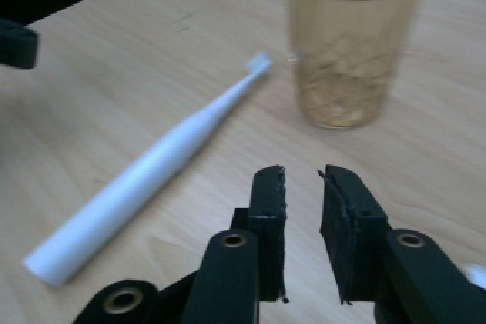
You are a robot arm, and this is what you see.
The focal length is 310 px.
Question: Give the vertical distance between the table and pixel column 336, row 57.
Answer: Its height is 6.1cm.

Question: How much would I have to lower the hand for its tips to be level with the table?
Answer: I'd estimate 8.4cm.

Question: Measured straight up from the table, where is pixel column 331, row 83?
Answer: It's 4.1cm up.

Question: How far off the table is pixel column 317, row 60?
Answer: It's 5.7cm up.

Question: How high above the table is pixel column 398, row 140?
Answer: It's 0.0cm up.

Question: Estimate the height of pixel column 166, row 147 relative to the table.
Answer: Its height is 1.9cm.

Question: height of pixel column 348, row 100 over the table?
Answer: Its height is 2.6cm.

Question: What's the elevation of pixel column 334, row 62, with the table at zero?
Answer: It's 5.8cm up.

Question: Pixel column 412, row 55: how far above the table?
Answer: It's 0.0cm up.

